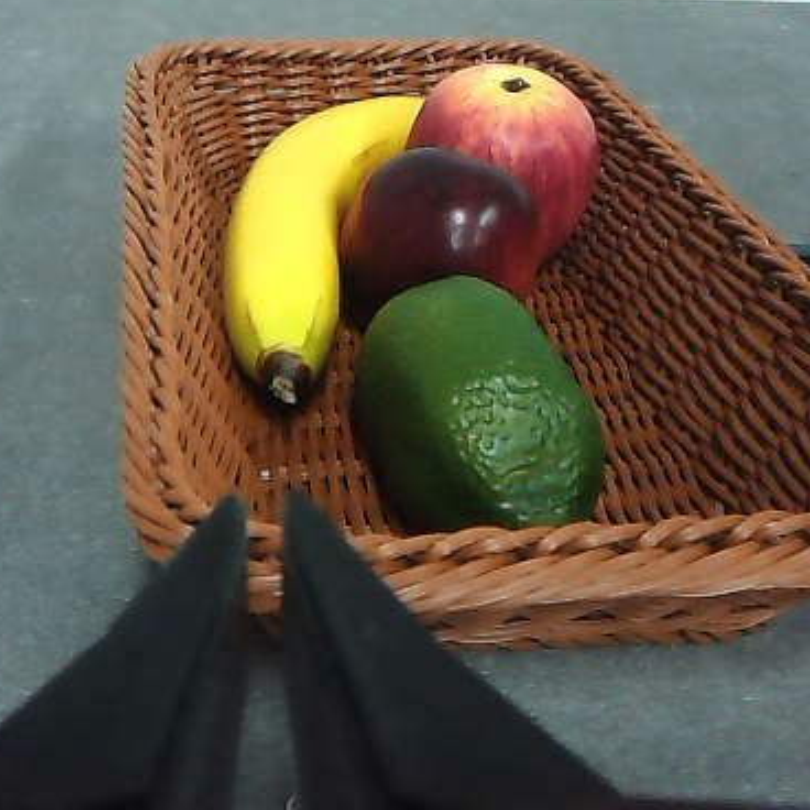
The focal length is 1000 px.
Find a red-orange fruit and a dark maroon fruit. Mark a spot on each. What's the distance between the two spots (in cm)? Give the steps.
Red-orange fruit: at (516, 133), depth ≈ 34.5 cm
Dark maroon fruit: at (434, 219), depth ≈ 30.7 cm
Offset in the image plane ≈ 4.7 cm
Depth offset = 34.5 - 30.7 = 3.8 cm
Distance = √(offset in the image plane² + depth offset²) = √(4.7² + 3.8²) = 6.0 cm
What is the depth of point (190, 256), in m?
0.311
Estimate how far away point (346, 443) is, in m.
0.301
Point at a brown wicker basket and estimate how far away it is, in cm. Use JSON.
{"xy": [183, 417], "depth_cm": 23.1}
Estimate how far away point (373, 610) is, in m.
0.092
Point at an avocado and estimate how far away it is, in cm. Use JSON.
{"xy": [478, 408], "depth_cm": 24.0}
